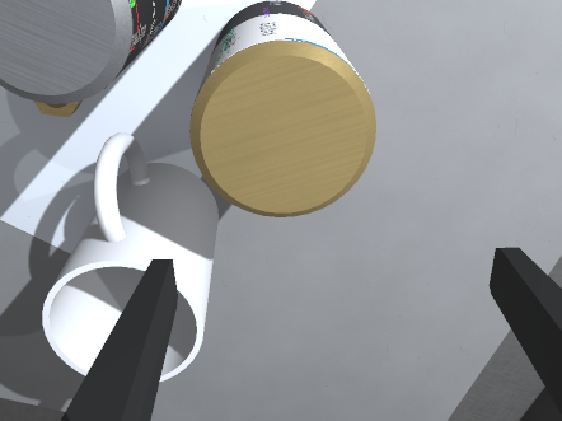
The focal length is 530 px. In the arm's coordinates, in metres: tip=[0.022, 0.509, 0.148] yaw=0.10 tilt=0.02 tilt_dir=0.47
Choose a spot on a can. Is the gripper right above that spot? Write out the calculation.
Can: pixel (281, 113)
Spot straight below the gripper: (299, 122)
Offset right in the image: about -0.007 m
Offset up in the image: about 0.004 m
Image right, in the arm's axes = (cos(yaw), sin(yaw)) = (cos(0.10), sin(0.10)) = (0.995, 0.100)
Image up, in the arm's axes = (-sin(yaw), cos(yaw)) = (-0.100, 0.995)
Move = offset right * image right + offset up * image up = -0.007 * (0.995, 0.100) + 0.004 * (-0.100, 0.995) = (-0.007, 0.003) m
Target = tip + move = (0.022, 0.509) + (-0.007, 0.003) = (0.015, 0.512) m
Length of the move = sqrt((-0.007)^2 + 0.003^2) = 0.008 m
Lined up (within 0.02 m)? 0.008 < 0.02, so yes
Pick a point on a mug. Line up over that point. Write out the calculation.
Mug: pixel (150, 229)
Spot straight below the gripper: (299, 122)
Offset right in the image: about -0.068 m
Offset up in the image: about -0.065 m
Image right, in the arm's axes = (cos(yaw), sin(yaw)) = (cos(0.10), sin(0.10)) = (0.995, 0.100)
Image up, in the arm's axes = (-sin(yaw), cos(yaw)) = (-0.100, 0.995)
Move = offset right * image right + offset up * image up = -0.068 * (0.995, 0.100) + (-0.065) * (-0.100, 0.995) = (-0.061, -0.071) m
Target = tip + move = (0.022, 0.509) + (-0.061, -0.071) = (-0.039, 0.438) m
Length of the move = sqrt((-0.061)^2 + (-0.071)^2) = 0.094 m
Lined up before moving (within 0.02 m)? 0.094 >= 0.02, so no
